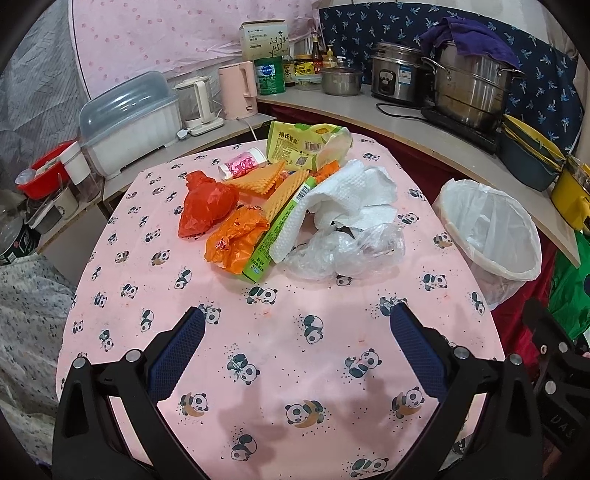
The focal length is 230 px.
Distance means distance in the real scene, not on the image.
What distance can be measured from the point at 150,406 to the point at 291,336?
195 millimetres

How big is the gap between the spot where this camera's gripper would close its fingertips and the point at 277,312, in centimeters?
12.6

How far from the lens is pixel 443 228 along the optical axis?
305 mm

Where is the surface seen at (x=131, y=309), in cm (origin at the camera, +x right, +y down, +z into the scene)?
(-23.8, 10.1, 25.5)

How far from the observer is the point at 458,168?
1.335 feet

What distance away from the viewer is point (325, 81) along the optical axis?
77.9cm

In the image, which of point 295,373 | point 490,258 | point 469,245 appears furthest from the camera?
point 490,258

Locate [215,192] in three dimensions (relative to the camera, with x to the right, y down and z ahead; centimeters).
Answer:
(-11.5, -6.8, 30.8)

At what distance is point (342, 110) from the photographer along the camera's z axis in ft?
2.104

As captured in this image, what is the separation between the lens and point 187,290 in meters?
0.274

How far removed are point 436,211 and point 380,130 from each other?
1.001ft

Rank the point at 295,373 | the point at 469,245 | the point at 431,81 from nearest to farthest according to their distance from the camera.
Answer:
the point at 295,373
the point at 469,245
the point at 431,81

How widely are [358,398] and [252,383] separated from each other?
105 millimetres

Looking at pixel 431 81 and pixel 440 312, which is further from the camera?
pixel 431 81

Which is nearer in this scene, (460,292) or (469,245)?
(460,292)

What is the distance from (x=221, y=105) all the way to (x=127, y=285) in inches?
33.05

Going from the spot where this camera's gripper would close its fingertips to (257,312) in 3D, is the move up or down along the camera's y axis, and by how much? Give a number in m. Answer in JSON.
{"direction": "down", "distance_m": 0.048}

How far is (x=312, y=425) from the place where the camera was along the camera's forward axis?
159 mm

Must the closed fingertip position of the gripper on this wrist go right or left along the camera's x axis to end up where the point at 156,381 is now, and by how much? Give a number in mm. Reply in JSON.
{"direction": "left", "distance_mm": 50}

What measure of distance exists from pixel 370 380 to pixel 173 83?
114.6 centimetres

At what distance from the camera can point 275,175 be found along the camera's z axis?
0.329 m

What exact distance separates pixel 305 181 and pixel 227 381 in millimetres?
267

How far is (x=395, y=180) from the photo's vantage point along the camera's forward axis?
397 mm

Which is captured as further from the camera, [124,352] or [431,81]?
[431,81]

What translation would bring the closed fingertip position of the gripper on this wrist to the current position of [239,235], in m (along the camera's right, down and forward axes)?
(-0.056, -0.039, 0.092)

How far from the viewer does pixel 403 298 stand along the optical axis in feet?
0.787

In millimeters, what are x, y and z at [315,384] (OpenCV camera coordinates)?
(19, 141, 188)
